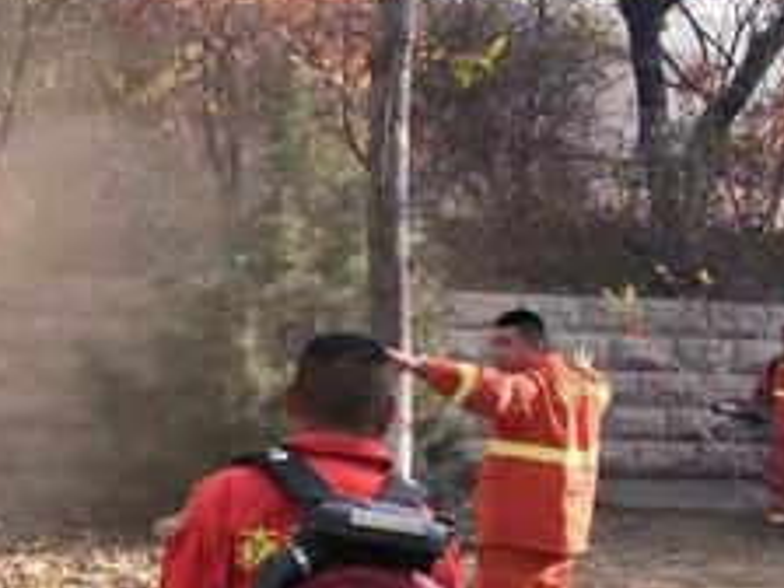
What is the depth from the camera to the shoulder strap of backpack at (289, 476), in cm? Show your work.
Edges: (247, 452), (322, 506)
Actual size parallel to the image plane ~ 17.6 cm
Size in the image = sqrt((322 - 247)**2 + (506 - 452)**2) = 92 px
Focal length ~ 1530 px
Depth = focal length * actual size / size in the image = 1530 * 17.6 / 92 = 292.7 cm
